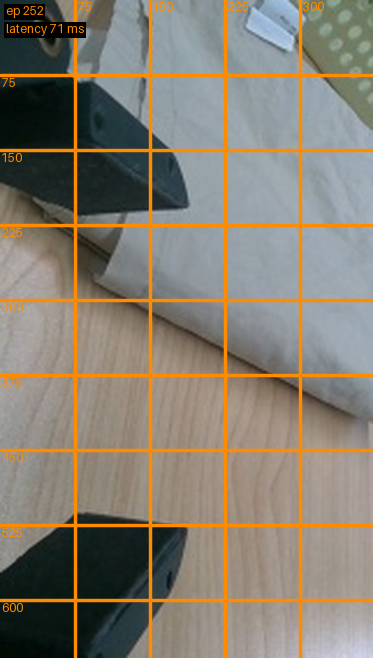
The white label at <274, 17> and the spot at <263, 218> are 4.6 inches apart.
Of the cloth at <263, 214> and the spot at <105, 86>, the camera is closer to the spot at <105, 86>.
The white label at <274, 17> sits 9.9 inches from the camera.
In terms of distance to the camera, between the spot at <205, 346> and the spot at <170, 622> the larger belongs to the spot at <205, 346>.
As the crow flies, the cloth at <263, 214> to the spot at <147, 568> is 6.6 inches.
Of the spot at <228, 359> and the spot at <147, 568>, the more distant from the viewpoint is the spot at <228, 359>.
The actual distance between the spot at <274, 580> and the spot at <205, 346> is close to 3.7 inches.
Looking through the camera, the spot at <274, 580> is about 7.7 inches away.
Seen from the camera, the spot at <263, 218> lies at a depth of 8.5 inches.
